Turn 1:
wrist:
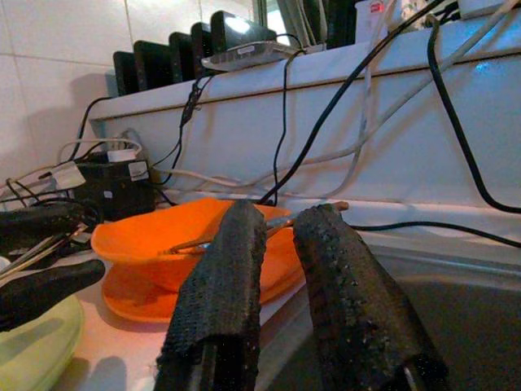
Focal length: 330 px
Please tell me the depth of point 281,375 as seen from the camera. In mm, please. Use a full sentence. The picture puts point 281,375 at a depth of 212 mm.
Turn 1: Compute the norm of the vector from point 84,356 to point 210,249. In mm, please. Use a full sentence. A string stretched from point 84,356 to point 210,249 would measure 226 mm.
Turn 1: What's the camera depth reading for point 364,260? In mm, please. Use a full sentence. In camera coordinates, point 364,260 has a depth of 71 mm.
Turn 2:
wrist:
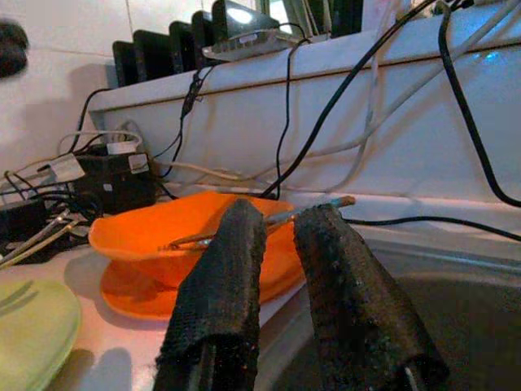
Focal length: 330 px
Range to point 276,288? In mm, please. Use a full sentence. From the lens, point 276,288 is about 282 mm away.
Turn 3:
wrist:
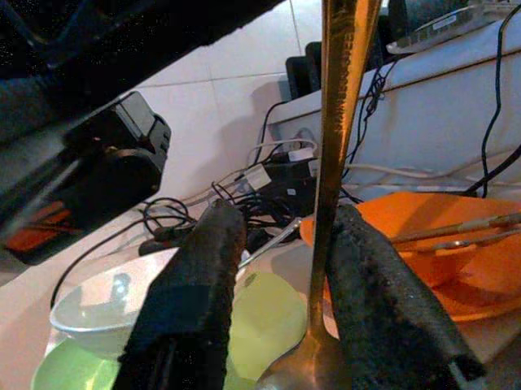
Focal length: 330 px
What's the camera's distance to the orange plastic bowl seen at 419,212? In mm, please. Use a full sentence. Measured from the camera, the orange plastic bowl seen at 419,212 is 363 mm away.
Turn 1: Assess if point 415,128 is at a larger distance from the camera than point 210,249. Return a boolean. True
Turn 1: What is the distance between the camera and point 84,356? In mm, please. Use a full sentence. In camera coordinates, point 84,356 has a depth of 239 mm.
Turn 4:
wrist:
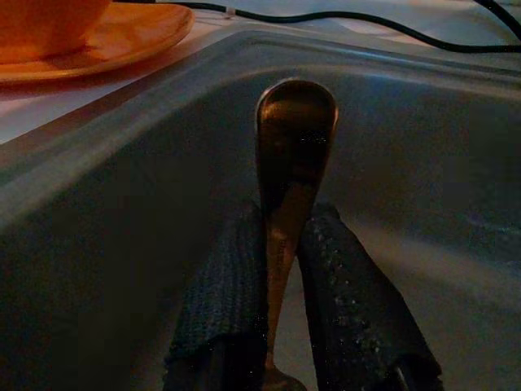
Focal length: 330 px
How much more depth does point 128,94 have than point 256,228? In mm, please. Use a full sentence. From the camera, point 128,94 is more distant than point 256,228 by 97 mm.
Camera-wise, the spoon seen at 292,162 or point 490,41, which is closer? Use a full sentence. For the spoon seen at 292,162 versus point 490,41, closer to the camera is the spoon seen at 292,162.
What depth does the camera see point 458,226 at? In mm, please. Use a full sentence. Relative to the camera, point 458,226 sits at a depth of 283 mm.
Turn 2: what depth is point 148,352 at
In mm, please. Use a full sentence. The estimated depth of point 148,352 from the camera is 228 mm.
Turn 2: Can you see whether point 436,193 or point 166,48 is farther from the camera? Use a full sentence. Depth comparison of point 436,193 and point 166,48: the farther is point 166,48.
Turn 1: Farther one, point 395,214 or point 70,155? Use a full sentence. In terms of distance to the camera, between point 395,214 and point 70,155 the larger belongs to point 70,155.
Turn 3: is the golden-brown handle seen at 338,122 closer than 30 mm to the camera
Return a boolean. False
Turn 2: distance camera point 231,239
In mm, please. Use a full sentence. The camera depth at point 231,239 is 76 mm.
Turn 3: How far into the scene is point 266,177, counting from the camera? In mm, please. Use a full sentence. In camera coordinates, point 266,177 has a depth of 657 mm.
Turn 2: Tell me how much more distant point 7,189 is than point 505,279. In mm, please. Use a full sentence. Taking point 505,279 as the reference, point 7,189 is farther away by 351 mm.
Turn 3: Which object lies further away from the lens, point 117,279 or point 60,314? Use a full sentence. Comparing point 117,279 with point 60,314, the object at greater depth is point 117,279.
